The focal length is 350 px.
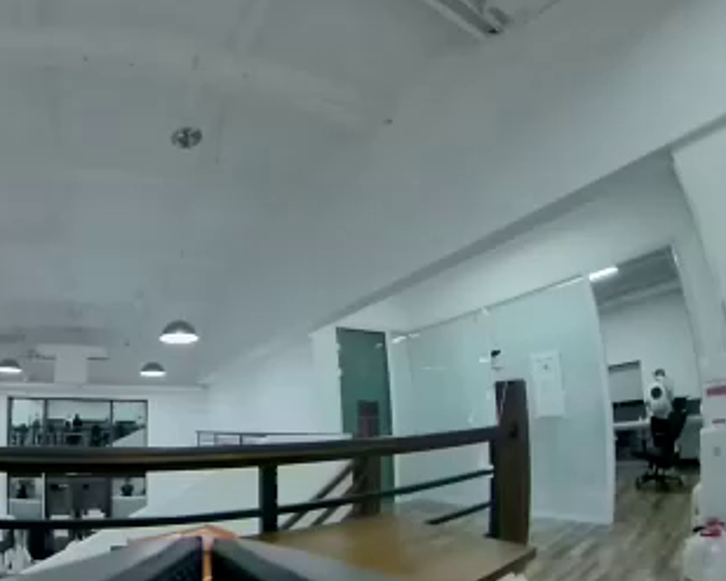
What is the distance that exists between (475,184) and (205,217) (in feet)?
8.829

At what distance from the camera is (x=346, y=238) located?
336.3 centimetres

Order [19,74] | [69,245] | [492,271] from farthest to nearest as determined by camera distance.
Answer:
[492,271], [69,245], [19,74]

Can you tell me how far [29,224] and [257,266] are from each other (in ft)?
9.493

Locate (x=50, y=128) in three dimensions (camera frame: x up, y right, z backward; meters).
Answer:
(1.464, -2.250, -2.027)

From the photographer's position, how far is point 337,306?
3355 millimetres

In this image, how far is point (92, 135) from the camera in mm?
2276

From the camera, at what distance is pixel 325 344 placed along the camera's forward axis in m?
4.362

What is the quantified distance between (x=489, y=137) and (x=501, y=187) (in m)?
0.344

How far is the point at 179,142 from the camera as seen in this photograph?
200.2 cm

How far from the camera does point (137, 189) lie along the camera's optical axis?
2955 mm

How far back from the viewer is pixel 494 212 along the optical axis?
2321mm

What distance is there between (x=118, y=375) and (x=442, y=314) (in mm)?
5633

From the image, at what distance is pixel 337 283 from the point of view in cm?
340.3

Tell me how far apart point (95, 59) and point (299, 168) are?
201.2 cm

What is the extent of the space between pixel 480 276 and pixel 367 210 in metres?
1.965

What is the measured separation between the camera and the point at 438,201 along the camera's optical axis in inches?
104.39

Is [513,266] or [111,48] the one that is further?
[513,266]

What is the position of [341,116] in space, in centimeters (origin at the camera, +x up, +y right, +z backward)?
(146.7, -10.5, -304.8)

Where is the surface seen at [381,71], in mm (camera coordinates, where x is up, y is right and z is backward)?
(1654, 235, -2730)

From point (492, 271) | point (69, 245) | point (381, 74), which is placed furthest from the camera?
point (492, 271)

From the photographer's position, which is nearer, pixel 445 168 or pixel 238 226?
pixel 445 168

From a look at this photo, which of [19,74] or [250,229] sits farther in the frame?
[250,229]
